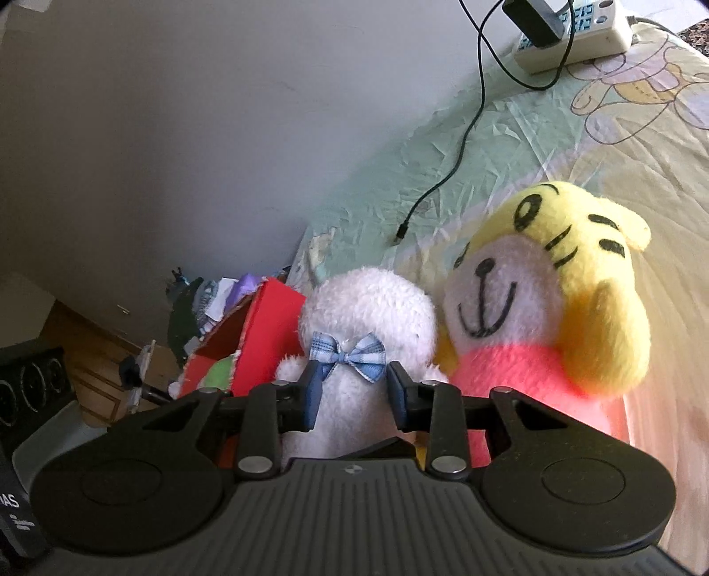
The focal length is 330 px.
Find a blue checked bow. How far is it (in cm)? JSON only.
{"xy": [368, 359], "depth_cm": 13.5}
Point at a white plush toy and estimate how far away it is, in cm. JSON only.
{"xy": [363, 302], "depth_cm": 14.8}
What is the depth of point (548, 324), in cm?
11.7
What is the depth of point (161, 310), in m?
1.381
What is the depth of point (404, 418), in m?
0.096
